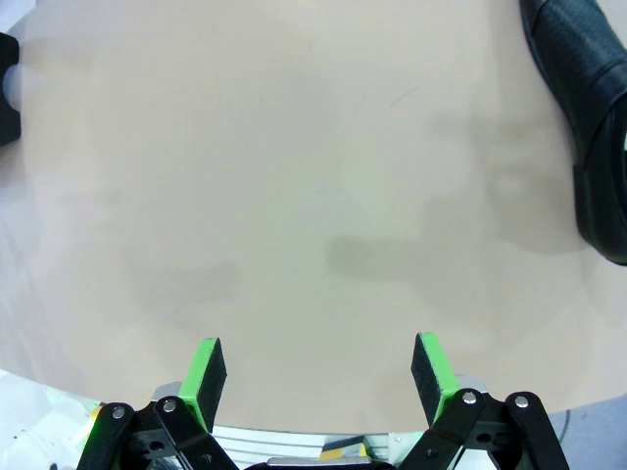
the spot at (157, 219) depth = 13.0 in
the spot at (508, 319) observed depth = 11.0 in
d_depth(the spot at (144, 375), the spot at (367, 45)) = 5.0 in
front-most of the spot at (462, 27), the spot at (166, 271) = the spot at (462, 27)
